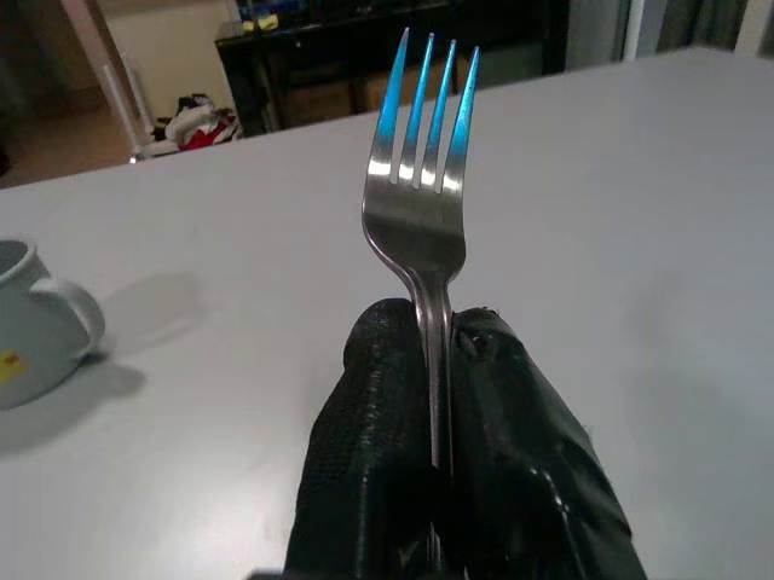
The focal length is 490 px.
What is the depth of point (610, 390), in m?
0.25
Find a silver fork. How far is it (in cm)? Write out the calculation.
Location: (413, 212)
Edges: (372, 248), (464, 254)
Size in the image = √((464 - 372)² + (254 - 248)²) = 92 px
Real size ≈ 2.2 cm
Depth = focal length × real size / size in the image = 490 × 2.2 / 92 = 11.7 cm
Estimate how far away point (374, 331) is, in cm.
8.3
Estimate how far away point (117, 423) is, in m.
0.28
